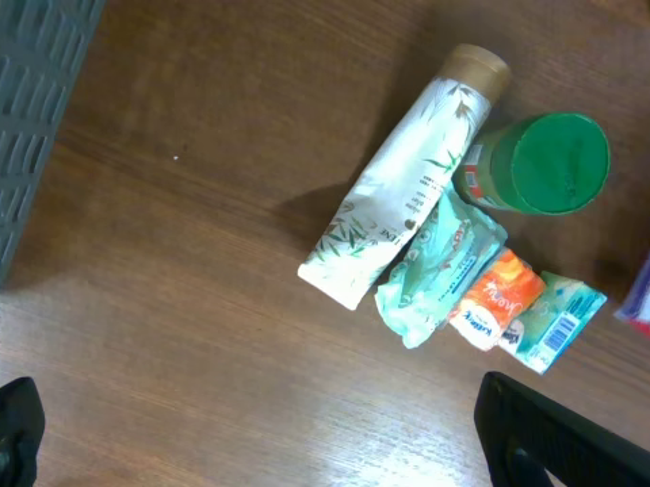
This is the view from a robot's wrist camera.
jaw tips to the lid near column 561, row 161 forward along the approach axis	0.20 m
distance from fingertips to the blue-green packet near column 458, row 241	0.28 m
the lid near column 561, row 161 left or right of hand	right
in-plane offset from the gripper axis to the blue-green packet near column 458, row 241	right: 0.15 m, then down: 0.07 m
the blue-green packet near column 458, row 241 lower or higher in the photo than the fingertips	higher
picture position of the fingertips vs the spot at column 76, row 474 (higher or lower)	higher
